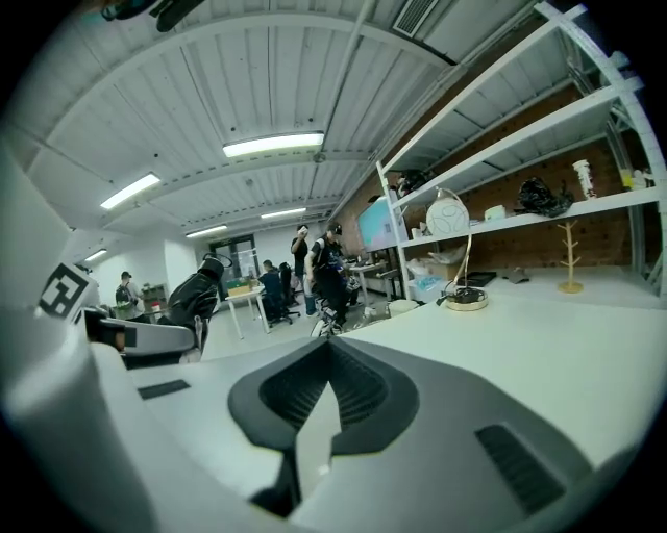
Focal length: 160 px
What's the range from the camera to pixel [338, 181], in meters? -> 3.722 meters.
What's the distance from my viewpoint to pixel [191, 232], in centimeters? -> 353.0 centimeters.
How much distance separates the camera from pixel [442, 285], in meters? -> 1.138 meters.
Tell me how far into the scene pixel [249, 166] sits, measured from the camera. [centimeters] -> 213.5 centimeters.
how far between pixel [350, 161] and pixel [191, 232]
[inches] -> 177.6 inches.
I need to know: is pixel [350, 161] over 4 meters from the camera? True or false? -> False.
